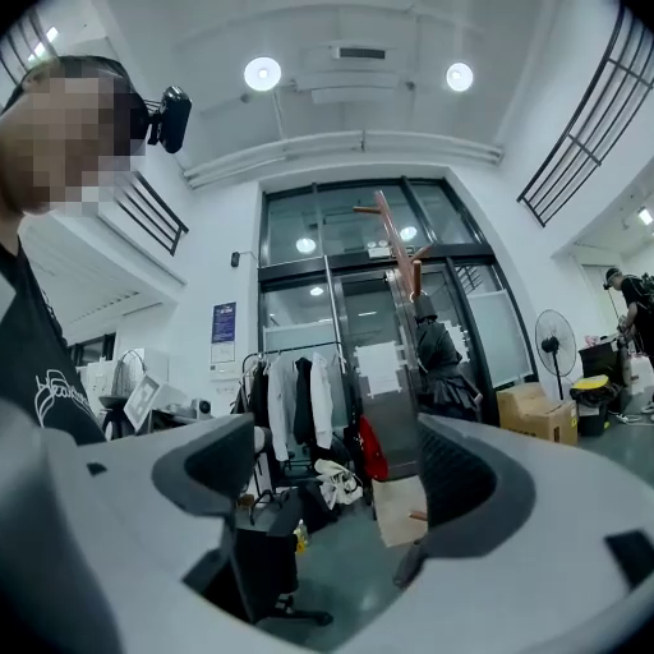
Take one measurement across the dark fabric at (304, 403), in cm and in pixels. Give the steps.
Actual size ≈ 65.3 cm
Edge pixels: (304, 359), (304, 443)
Size in pixels = 443 − 359 = 84 px
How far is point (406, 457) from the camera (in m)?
1.717
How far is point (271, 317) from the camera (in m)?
2.280
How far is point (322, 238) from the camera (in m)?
2.584
